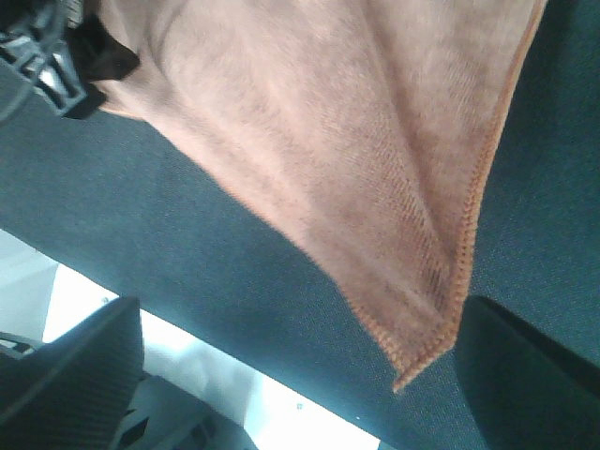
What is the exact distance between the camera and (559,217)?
276 millimetres

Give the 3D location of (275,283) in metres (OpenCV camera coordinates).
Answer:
(-0.019, 0.057, 0.358)

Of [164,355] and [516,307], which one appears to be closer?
[516,307]

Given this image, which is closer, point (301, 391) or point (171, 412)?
point (301, 391)

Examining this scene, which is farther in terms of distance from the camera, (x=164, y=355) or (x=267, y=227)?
(x=164, y=355)

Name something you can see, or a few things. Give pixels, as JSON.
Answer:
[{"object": "towel", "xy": [355, 141]}]

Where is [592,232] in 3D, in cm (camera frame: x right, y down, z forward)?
(16.7, 1.4, 27.2)

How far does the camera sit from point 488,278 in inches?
11.76

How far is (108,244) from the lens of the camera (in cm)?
41.4

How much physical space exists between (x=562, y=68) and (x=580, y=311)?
0.142m

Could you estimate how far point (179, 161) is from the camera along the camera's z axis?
1.197 ft

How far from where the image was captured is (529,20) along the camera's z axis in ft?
0.806

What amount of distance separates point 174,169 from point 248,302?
0.120 m

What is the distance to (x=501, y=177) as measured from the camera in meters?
0.283

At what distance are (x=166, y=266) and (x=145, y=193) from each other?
0.063 metres

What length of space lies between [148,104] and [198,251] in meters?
0.120

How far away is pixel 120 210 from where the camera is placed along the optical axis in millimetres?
399

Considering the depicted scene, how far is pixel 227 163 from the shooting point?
33.4cm
